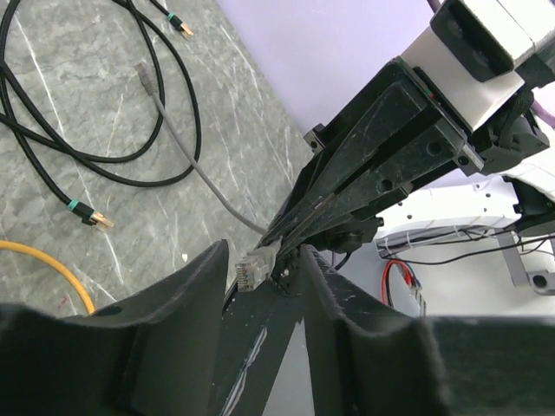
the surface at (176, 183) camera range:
42cm
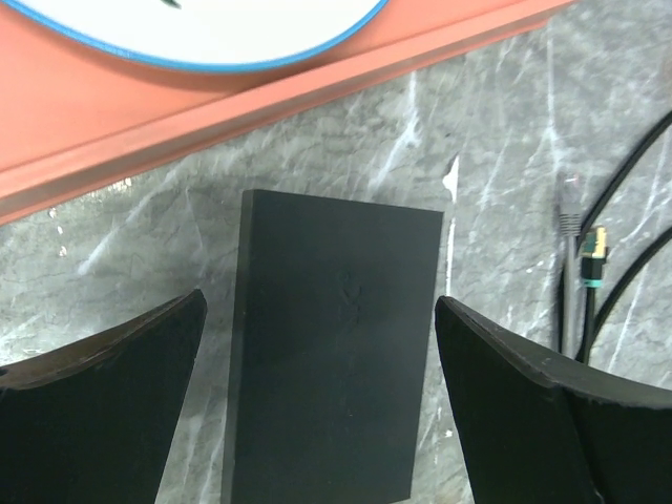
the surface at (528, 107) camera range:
26cm
